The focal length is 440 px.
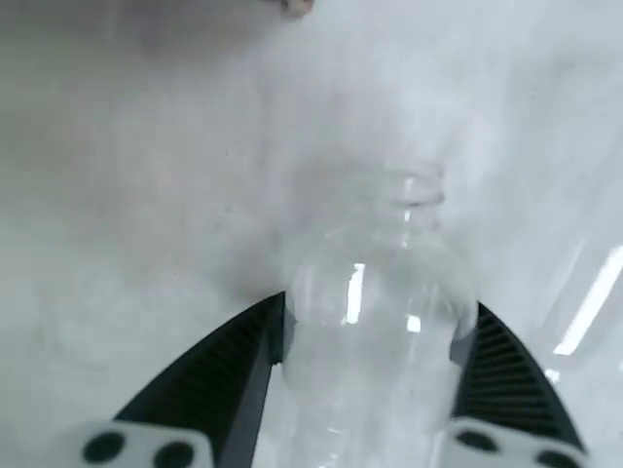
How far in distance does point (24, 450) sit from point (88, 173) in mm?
117

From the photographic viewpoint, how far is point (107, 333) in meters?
0.134

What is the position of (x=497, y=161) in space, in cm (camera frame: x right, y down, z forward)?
(4.3, -1.8, 10.8)

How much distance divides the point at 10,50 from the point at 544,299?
15.0 centimetres

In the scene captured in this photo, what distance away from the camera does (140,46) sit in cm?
10.0

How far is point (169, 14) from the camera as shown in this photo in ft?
0.317

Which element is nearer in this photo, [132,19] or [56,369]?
[132,19]

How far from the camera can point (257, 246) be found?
12.0cm

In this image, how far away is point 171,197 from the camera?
11.5 cm

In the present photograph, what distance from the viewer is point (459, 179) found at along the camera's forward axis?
110 millimetres

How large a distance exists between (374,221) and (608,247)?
63mm

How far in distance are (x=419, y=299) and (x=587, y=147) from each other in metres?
0.055

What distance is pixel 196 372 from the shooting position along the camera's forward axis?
0.303 ft

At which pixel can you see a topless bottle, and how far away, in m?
(381, 336), 0.125 m

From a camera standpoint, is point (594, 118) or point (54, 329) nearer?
point (594, 118)

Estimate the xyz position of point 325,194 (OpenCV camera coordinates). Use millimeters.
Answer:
(1, -10, 113)

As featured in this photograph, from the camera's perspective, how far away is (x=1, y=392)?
0.147 m
